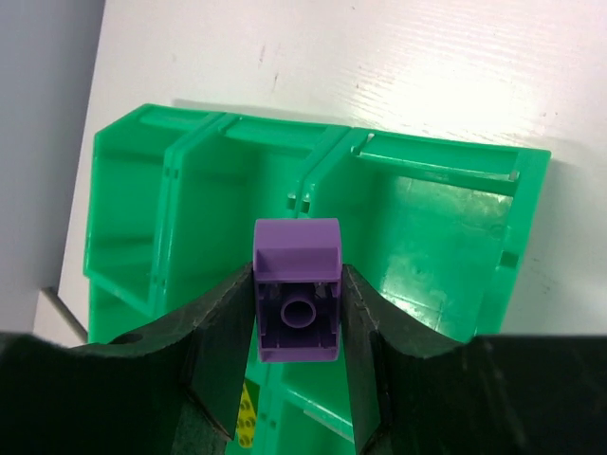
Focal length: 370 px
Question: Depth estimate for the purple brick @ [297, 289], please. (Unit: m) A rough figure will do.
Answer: 0.14 m

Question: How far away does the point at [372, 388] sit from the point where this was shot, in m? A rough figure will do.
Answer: 0.07 m

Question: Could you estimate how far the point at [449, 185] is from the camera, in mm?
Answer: 245 mm

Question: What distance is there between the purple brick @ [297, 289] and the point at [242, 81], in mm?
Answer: 264 mm

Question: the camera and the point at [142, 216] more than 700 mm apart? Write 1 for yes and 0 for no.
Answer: 0

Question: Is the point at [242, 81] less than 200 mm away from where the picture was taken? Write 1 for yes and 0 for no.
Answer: 0

